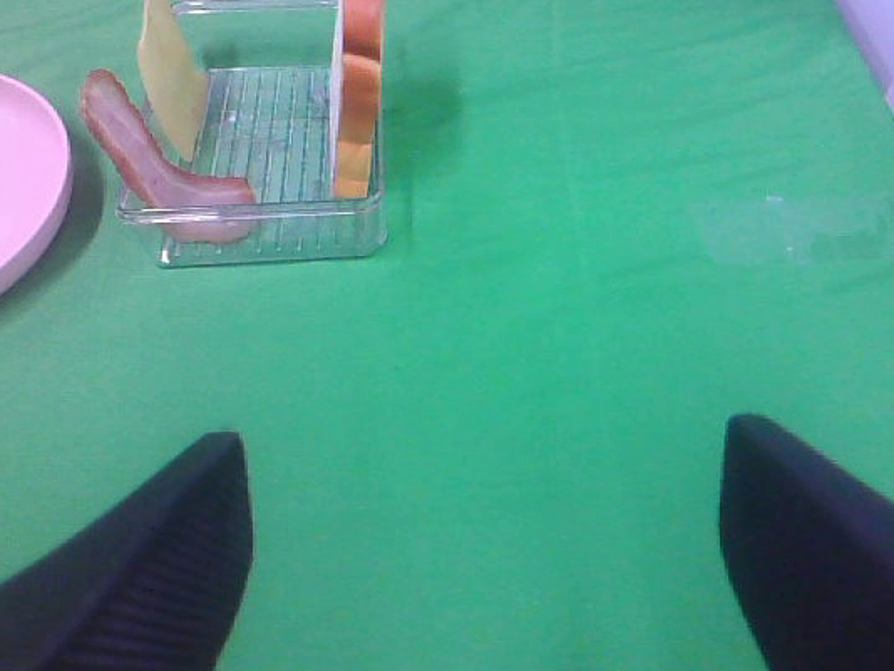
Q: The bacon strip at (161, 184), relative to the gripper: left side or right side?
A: Left
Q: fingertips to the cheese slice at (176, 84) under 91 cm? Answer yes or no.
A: Yes
